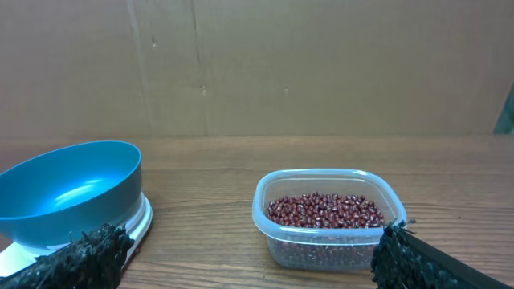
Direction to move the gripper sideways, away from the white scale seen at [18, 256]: right.
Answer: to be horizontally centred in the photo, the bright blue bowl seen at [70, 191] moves right.
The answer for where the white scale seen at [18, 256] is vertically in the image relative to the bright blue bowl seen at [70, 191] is down.
